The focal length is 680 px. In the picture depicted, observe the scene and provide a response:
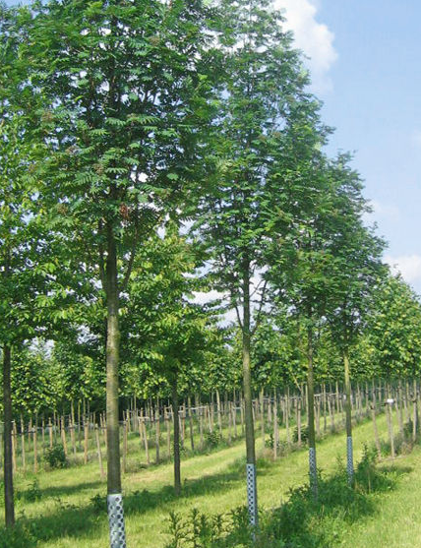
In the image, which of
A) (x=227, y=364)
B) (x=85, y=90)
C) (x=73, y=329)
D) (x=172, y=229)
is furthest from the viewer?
(x=227, y=364)

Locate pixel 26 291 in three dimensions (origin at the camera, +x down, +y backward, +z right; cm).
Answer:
(35, -1374, -374)

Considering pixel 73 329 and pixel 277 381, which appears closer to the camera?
pixel 73 329

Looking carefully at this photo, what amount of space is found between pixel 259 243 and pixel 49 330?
5050 mm

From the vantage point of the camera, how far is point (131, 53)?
784 cm

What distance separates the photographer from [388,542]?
12.8 m

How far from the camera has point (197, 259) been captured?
1249 cm

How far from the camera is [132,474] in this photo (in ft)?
87.2

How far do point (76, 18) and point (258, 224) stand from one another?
5472mm

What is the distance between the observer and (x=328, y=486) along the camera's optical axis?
1669 centimetres

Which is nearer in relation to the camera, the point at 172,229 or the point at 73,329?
the point at 172,229

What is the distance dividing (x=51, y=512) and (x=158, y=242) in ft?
24.4

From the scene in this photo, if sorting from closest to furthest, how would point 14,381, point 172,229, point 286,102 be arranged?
point 172,229, point 286,102, point 14,381

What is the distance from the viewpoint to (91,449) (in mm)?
37287

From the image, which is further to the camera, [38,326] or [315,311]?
[315,311]

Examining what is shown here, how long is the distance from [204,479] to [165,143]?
1699 centimetres

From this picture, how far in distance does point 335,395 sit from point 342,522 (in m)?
31.7

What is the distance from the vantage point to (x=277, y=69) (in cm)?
1284

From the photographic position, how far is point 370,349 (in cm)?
3401

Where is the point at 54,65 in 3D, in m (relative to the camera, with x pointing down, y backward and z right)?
(-2.39, -7.58, -1.79)

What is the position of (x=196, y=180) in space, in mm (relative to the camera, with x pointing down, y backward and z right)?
(-1196, -8616, -183)

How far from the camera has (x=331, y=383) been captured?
165ft

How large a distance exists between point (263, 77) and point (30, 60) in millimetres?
6187
